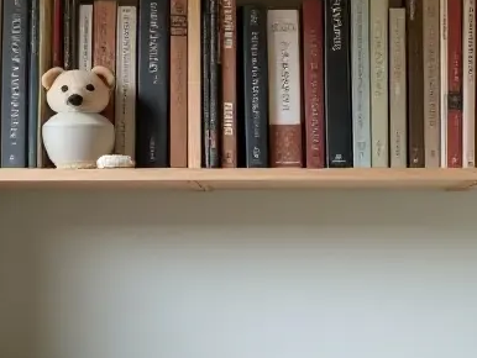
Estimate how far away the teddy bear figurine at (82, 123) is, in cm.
247.3
